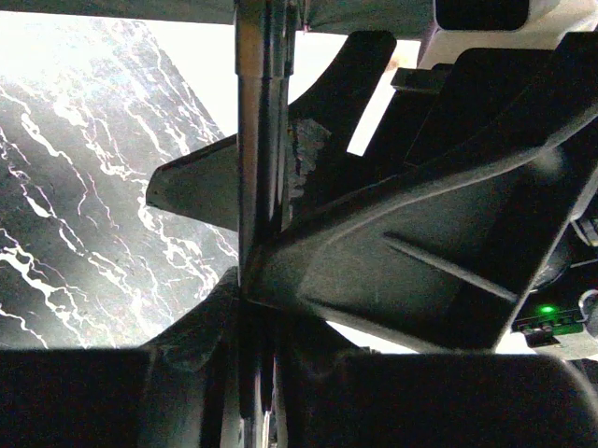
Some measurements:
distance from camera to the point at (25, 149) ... 38 centimetres
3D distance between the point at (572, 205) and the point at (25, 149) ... 45 centimetres
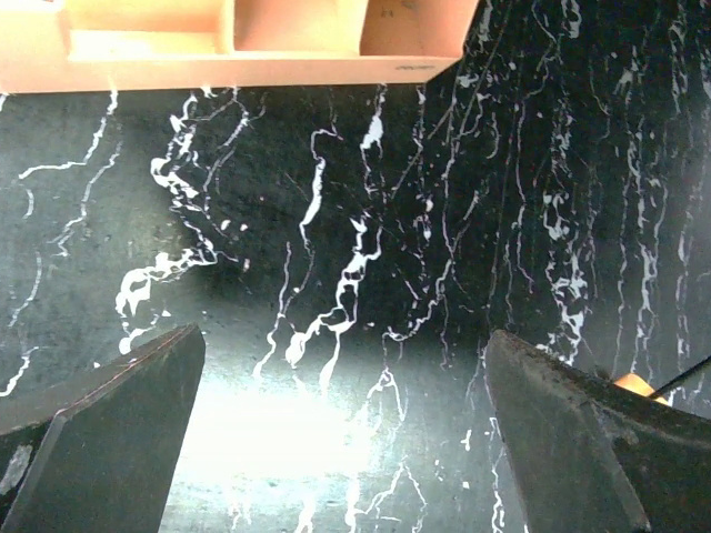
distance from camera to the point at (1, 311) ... 25 centimetres
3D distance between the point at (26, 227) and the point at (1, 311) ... 5 centimetres
